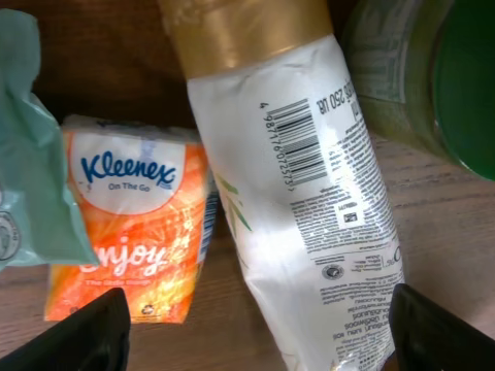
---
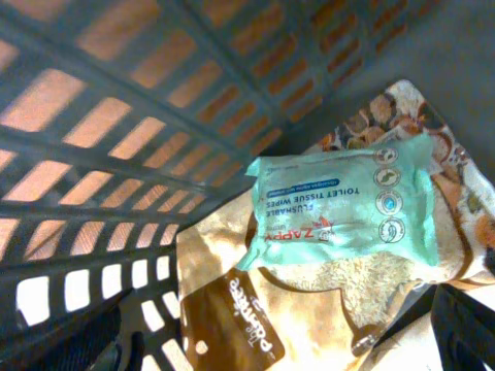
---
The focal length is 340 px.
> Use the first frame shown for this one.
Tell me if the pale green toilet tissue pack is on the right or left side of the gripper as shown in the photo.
left
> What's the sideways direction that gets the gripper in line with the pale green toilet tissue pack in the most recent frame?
right
